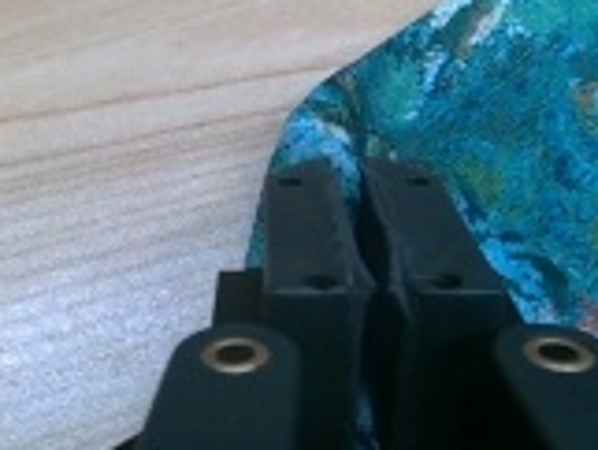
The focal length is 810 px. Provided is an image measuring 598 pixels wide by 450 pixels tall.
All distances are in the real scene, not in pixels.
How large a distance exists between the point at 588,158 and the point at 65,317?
8.3 cm

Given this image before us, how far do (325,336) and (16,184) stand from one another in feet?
0.20

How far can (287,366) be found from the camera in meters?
0.07

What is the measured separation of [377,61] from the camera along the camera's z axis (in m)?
0.13

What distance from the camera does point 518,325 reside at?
0.08 metres

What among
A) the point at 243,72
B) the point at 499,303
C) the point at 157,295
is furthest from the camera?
the point at 243,72

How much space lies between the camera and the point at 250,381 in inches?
2.68

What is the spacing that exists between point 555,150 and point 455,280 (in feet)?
0.19

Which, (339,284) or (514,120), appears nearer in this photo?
(339,284)

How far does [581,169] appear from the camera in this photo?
0.13 metres

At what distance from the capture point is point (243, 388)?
0.221 feet

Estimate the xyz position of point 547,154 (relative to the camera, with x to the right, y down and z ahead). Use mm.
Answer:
(39, -11, 128)

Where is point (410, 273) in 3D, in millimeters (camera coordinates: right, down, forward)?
(11, 5, 80)

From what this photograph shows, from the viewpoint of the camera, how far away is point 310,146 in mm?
109

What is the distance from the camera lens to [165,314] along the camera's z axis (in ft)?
0.36

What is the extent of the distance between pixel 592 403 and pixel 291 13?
0.09m

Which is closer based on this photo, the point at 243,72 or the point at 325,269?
the point at 325,269

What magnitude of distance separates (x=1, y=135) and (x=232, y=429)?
0.08 meters

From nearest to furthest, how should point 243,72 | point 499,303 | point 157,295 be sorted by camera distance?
point 499,303, point 157,295, point 243,72

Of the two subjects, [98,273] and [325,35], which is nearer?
[98,273]

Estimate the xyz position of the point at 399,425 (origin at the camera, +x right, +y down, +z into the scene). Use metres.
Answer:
(0.010, 0.020, 0.081)

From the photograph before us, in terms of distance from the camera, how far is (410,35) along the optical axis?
0.14m

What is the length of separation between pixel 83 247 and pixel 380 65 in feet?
0.18
